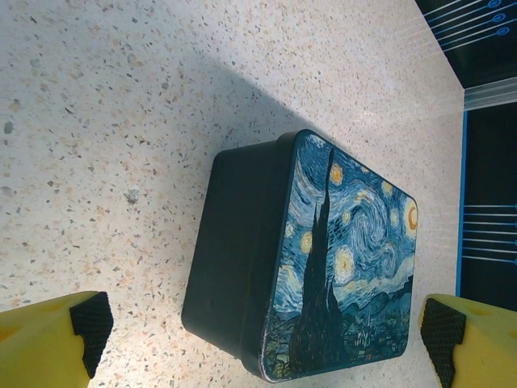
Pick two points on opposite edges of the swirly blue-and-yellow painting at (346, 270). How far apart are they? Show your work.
Actual size ≈ 12.7 cm
Opposite edges: (330, 369), (365, 166)
Size in pixels = sqrt((365 - 330)^2 + (369 - 166)^2) = 206 px
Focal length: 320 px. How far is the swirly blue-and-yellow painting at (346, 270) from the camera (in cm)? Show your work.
Depth = focal length * actual size / size in pixels = 320 * 12.7 / 206 = 19.7 cm
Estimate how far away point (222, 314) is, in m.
0.168
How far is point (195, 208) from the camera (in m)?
0.207
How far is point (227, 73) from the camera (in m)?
0.228
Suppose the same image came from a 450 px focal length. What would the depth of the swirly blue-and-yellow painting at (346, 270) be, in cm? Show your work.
Depth = focal length * actual size / size in pixels = 450 * 12.7 / 206 = 27.7 cm
